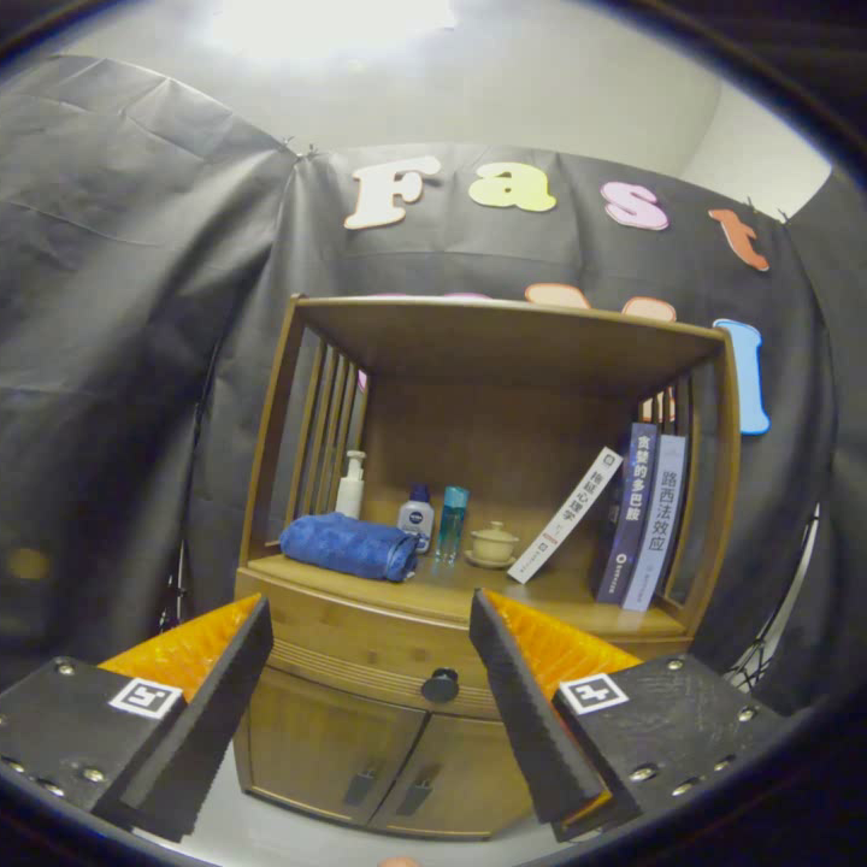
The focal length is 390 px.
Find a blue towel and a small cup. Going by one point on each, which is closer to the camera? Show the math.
Blue towel: at (364, 549), depth ≈ 46.2 cm
Small cup: at (493, 540), depth ≈ 57.9 cm
Depths: 46.2 < 57.9
Answer: blue towel
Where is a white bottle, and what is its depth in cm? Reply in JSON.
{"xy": [348, 497], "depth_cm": 66.8}
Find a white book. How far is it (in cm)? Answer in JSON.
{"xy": [594, 483], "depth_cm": 48.2}
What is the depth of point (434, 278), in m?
0.836
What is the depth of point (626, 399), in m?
0.622
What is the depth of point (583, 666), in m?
0.083
